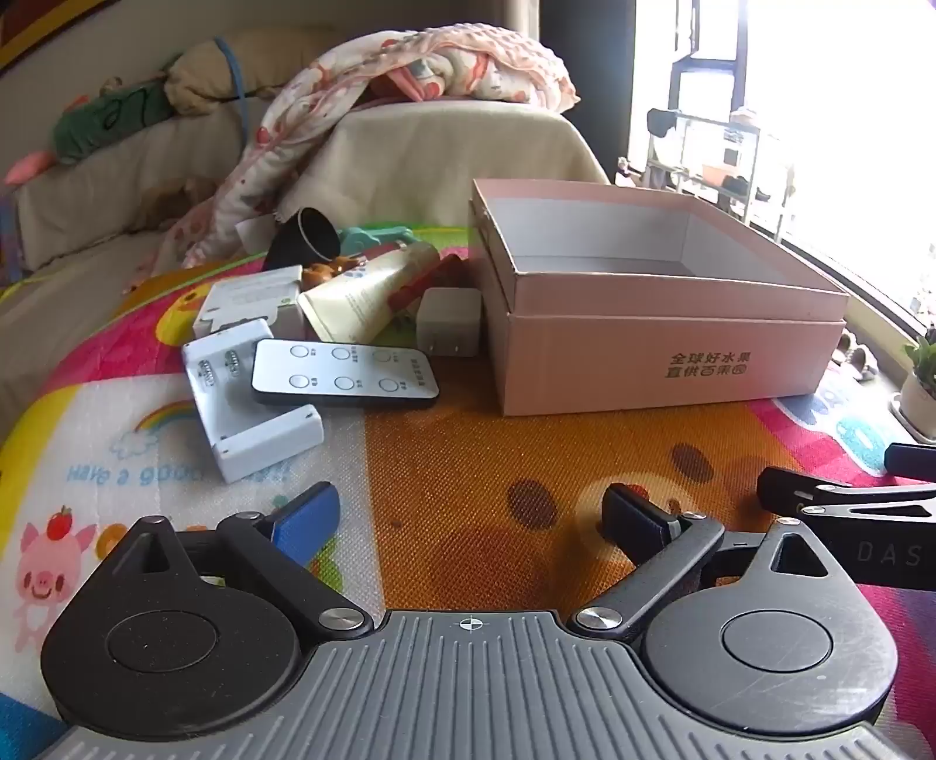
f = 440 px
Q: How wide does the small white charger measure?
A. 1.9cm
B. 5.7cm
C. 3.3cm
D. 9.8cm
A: C.
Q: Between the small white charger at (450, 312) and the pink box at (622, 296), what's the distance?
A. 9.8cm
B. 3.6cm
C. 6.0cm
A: A.
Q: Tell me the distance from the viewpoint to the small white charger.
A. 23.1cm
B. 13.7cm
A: A.
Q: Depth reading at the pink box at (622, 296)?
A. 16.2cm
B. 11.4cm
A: A.
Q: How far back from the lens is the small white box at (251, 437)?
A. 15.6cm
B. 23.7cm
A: A.
